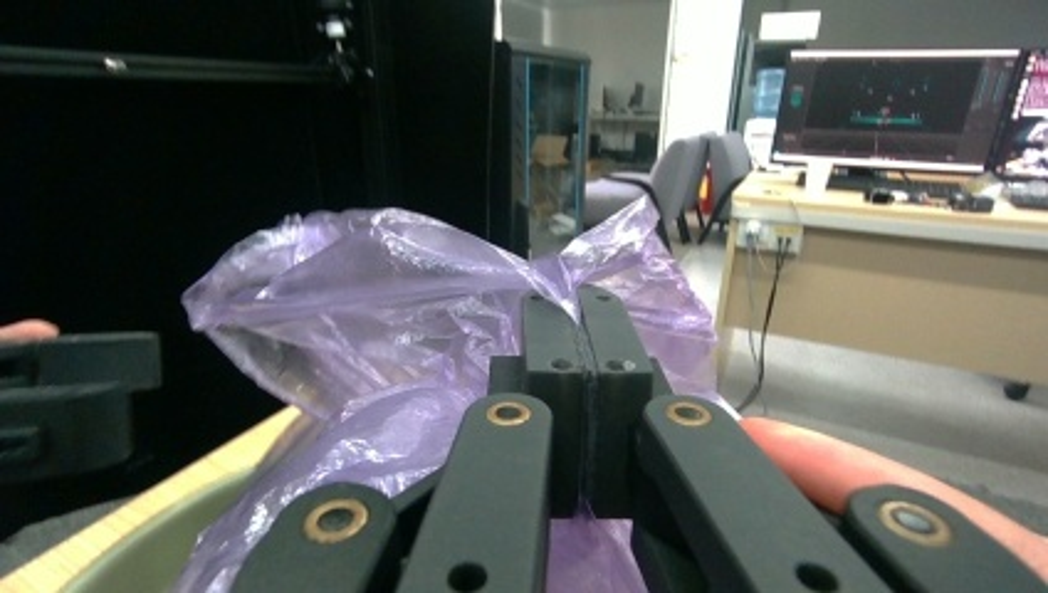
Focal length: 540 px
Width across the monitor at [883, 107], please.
Approximately 35 cm.

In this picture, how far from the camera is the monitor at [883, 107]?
Approximately 162 cm.

